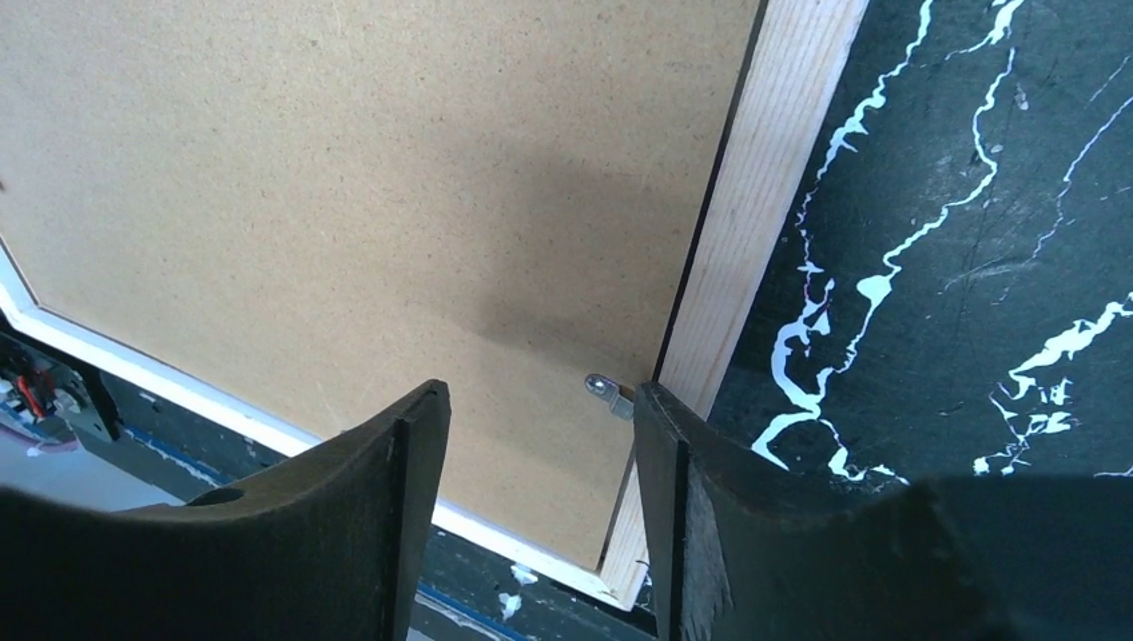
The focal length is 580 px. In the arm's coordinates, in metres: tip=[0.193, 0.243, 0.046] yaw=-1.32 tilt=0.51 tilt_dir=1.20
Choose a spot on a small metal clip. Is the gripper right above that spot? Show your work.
Small metal clip: at (603, 387)
Where the gripper would land: (573, 345)
Error right in the image ≈ 0.009 m
Error up in the image ≈ -0.013 m
Image right, in the arm's axes = (cos(yaw), sin(yaw)) = (cos(-1.32), sin(-1.32)) = (0.248, -0.969)
Image up, in the arm's axes = (-sin(yaw), cos(yaw)) = (0.969, 0.248)
Move = error right * image right + error up * image up = 0.009 * (0.248, -0.969) + (-0.013) * (0.969, 0.248) = (-0.010, -0.012) m
New position = tip + move = (0.193, 0.243) + (-0.010, -0.012) = (0.183, 0.231) m
Distance to move = sqrt((-0.010)^2 + (-0.012)^2) = 0.016 m
Lined up (within 0.02 m)? 0.016 < 0.02, so yes
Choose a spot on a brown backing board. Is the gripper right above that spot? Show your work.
Brown backing board: at (352, 199)
Where the gripper would land: (573, 345)
Error right in the image ≈ -0.072 m
Error up in the image ≈ 0.034 m
Image right, in the arm's axes = (cos(yaw), sin(yaw)) = (cos(-1.32), sin(-1.32)) = (0.248, -0.969)
Image up, in the arm's axes = (-sin(yaw), cos(yaw)) = (0.969, 0.248)
Move = error right * image right + error up * image up = -0.072 * (0.248, -0.969) + 0.034 * (0.969, 0.248) = (0.015, 0.078) m
New position = tip + move = (0.193, 0.243) + (0.015, 0.078) = (0.208, 0.321) m
Distance to move = sqrt(0.015^2 + 0.078^2) = 0.079 m
Lined up (within 0.02 m)? 0.079 >= 0.02, so no
